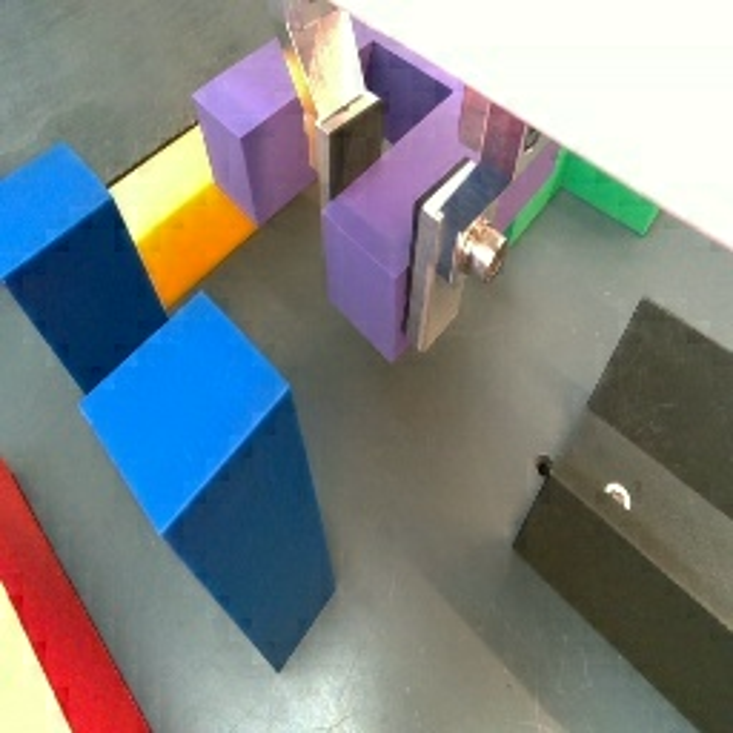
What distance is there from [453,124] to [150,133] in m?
0.215

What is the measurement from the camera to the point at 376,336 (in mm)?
157

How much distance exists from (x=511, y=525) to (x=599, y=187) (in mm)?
161

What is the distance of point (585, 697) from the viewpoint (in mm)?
148

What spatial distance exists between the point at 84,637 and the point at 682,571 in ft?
0.596

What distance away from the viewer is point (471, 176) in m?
0.119

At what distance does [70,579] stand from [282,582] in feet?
0.343

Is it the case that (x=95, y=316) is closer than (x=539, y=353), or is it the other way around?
(x=95, y=316)

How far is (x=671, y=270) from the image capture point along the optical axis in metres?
0.231

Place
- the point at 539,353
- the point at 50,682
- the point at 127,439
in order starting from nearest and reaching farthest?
the point at 127,439 → the point at 50,682 → the point at 539,353

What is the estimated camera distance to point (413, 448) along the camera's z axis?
0.192m

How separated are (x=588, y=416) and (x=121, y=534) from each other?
7.71 inches

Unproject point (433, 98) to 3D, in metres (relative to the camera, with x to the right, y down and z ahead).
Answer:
(0.031, -0.082, 0.180)

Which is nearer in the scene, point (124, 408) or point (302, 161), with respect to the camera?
point (124, 408)

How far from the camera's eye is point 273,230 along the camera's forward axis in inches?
10.15

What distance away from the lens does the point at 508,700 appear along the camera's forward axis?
0.149 meters

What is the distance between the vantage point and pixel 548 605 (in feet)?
0.529

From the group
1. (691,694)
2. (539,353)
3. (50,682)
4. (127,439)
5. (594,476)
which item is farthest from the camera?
(539,353)

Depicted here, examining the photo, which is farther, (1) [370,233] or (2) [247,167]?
(2) [247,167]

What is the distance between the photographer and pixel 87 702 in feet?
0.391

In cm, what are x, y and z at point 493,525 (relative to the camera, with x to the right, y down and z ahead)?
(5.3, 4.6, 17.6)

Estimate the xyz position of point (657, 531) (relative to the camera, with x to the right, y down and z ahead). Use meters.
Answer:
(0.111, 0.045, 0.165)

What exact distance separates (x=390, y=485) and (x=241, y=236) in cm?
13.9
